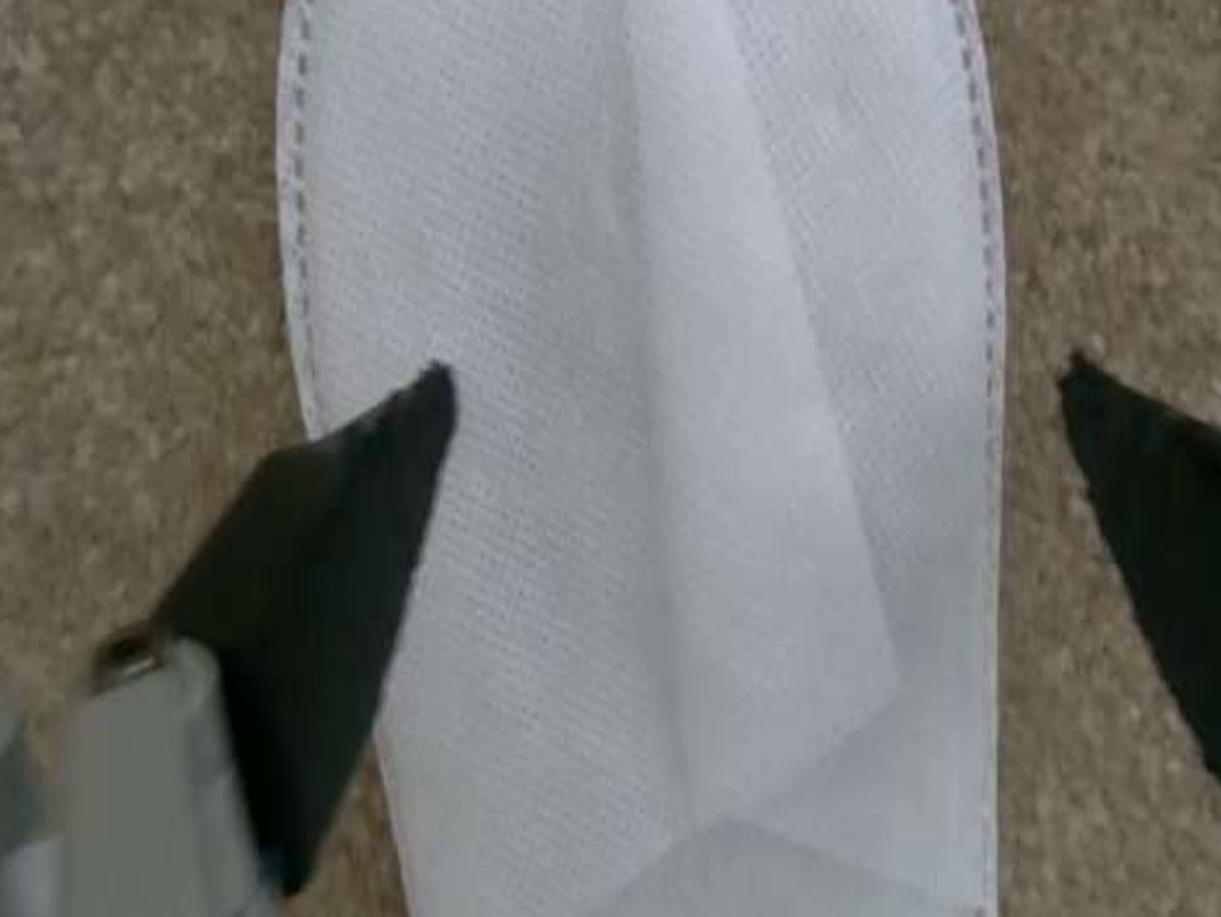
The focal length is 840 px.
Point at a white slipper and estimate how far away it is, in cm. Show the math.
Pixel: (639, 128)
Edges: (296, 371), (998, 371)
Span in pixels = 998 − 296 = 702 px
Real span ≈ 11.7 cm
Depth = focal length × real span / span in pixels = 840 × 11.7 / 702 = 14.0 cm
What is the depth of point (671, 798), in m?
0.14
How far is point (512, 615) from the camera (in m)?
0.14
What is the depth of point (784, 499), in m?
0.14
